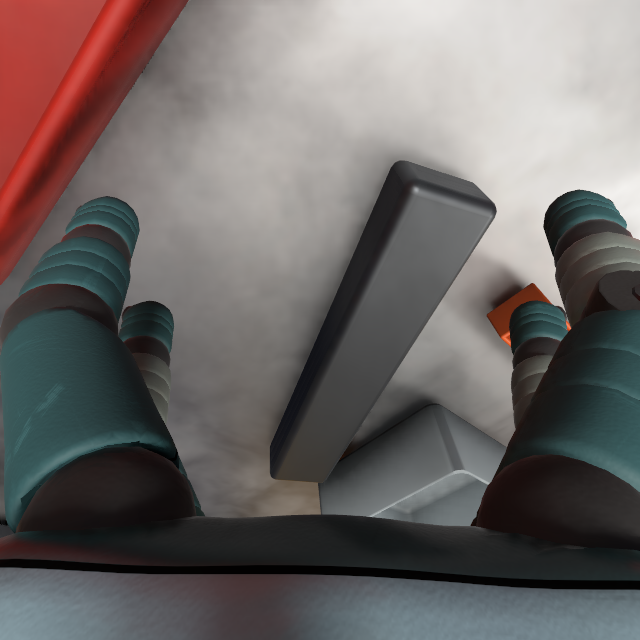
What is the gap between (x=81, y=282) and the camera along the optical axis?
7.9 centimetres

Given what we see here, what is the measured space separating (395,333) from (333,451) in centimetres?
12.4

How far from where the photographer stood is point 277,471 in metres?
0.319

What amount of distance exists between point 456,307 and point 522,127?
113 millimetres

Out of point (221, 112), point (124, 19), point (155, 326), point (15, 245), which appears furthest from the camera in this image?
point (221, 112)

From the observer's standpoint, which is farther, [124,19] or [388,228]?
[388,228]

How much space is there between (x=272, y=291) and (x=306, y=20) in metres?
0.135

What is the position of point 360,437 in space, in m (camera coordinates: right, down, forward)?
(0.036, 0.105, 0.359)

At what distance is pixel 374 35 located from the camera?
6.53 inches

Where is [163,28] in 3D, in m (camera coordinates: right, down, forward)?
(-0.054, -0.100, 0.137)

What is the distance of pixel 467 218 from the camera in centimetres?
18.7

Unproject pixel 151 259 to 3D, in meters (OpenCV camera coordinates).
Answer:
(-0.094, -0.034, 0.223)

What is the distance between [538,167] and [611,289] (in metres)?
0.172

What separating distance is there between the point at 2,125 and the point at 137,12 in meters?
0.126

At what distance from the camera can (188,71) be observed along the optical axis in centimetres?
16.8

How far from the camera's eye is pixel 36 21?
0.488 ft

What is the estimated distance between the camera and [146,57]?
14.6 centimetres

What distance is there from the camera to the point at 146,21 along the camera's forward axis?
4.07 inches

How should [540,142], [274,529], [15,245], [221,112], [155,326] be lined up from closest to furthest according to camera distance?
[274,529], [155,326], [15,245], [221,112], [540,142]

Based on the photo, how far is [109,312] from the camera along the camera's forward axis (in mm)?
79

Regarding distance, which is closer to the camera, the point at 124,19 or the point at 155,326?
the point at 124,19

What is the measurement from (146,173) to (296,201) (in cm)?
7.4

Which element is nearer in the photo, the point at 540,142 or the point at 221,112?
the point at 221,112
